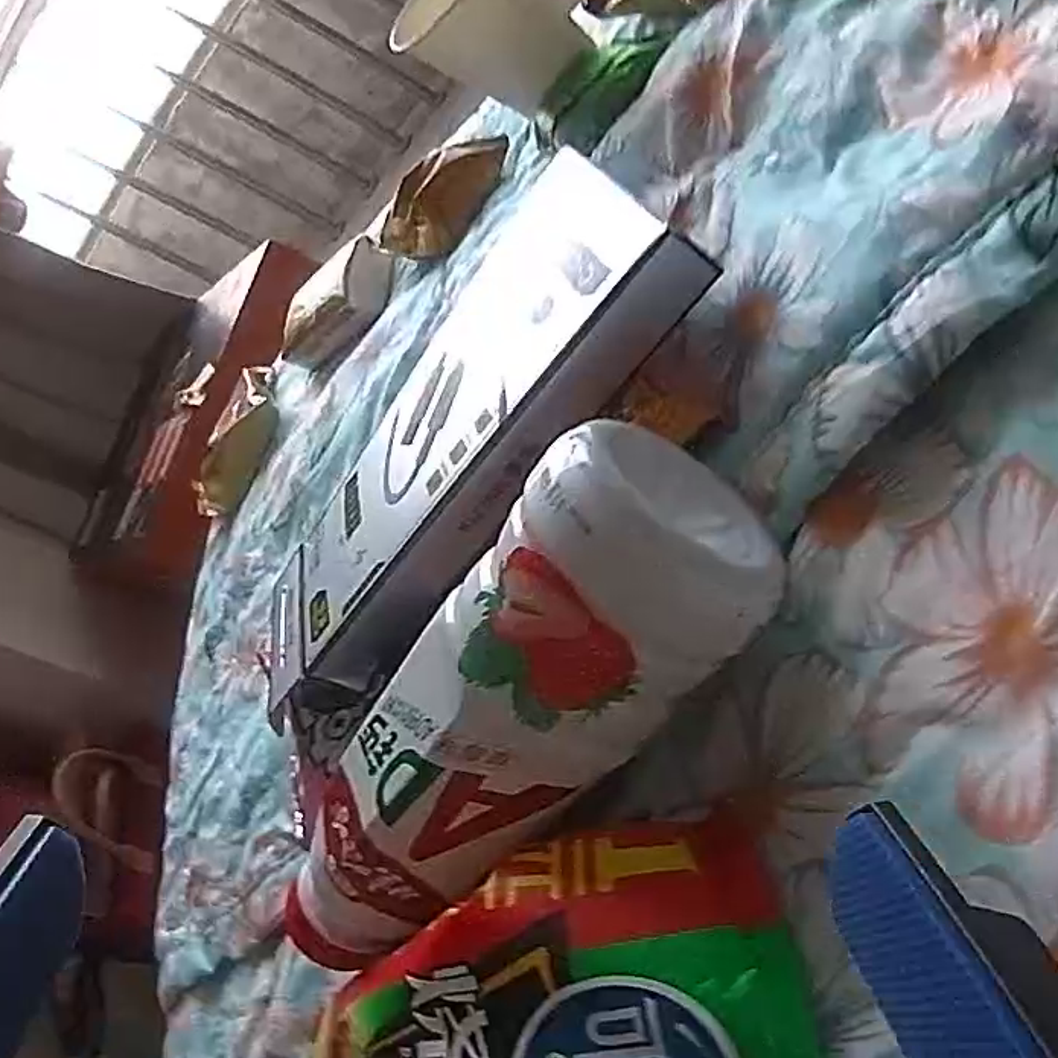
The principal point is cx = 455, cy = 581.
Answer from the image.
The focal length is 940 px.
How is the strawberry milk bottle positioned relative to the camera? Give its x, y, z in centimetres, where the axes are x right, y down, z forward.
[3.7, 0.1, 18.9]
